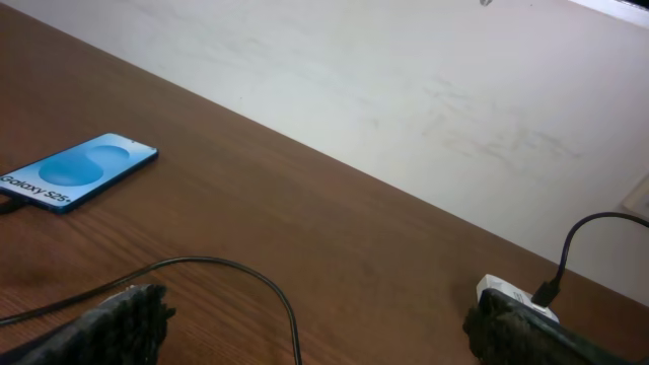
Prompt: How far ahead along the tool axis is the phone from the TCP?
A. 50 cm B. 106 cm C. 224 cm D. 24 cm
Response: D. 24 cm

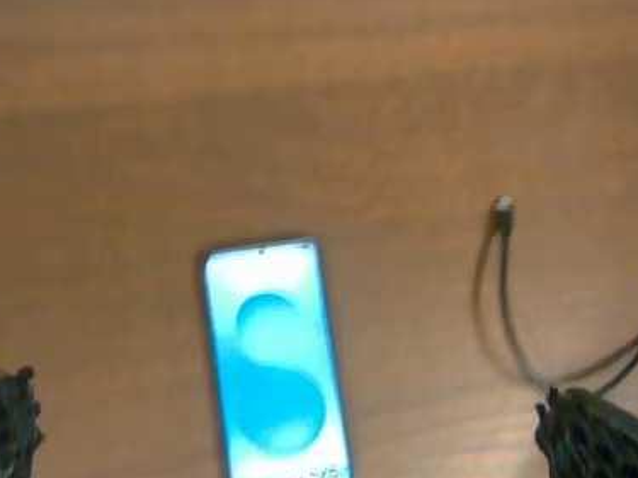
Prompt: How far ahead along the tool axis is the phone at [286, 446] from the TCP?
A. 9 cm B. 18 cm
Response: B. 18 cm

